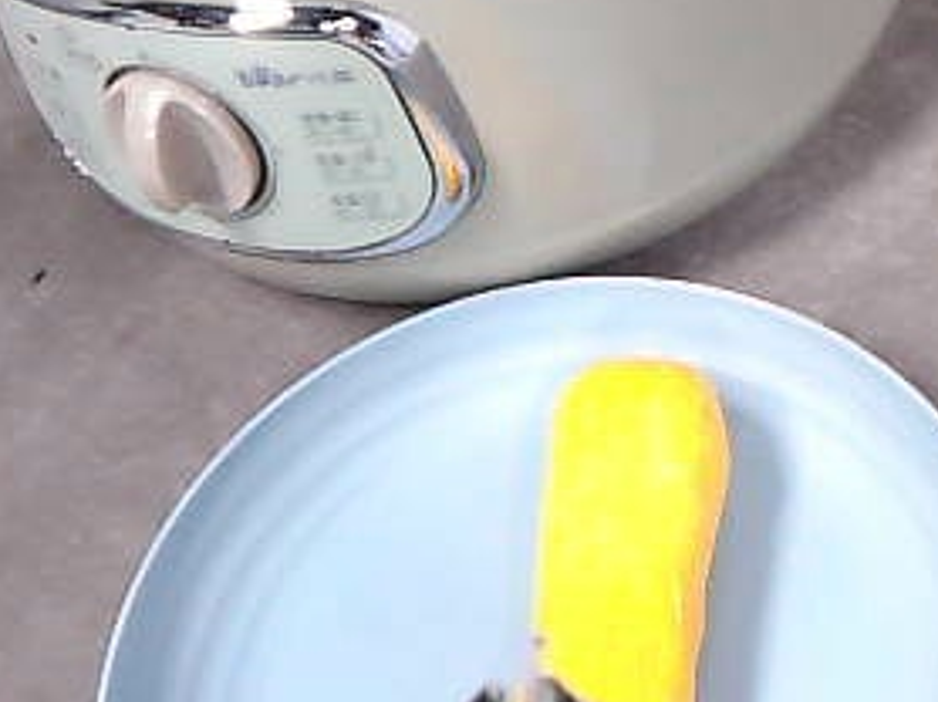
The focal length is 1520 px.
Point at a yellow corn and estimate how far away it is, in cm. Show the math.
Position in the image: (632, 561)
Edges: (539, 562), (710, 583)
Apparent span = sqrt((710 - 539)**2 + (583 - 562)**2) = 172 px
Actual span ~ 3.7 cm
Distance = focal length * actual span / apparent span = 1520 * 3.7 / 172 = 32.7 cm
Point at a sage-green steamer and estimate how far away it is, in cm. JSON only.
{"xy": [531, 32], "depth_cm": 31.9}
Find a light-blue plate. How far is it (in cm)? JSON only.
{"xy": [301, 639], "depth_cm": 35.9}
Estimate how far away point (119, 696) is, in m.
0.344
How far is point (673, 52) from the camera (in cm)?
33.6
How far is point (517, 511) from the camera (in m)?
0.365
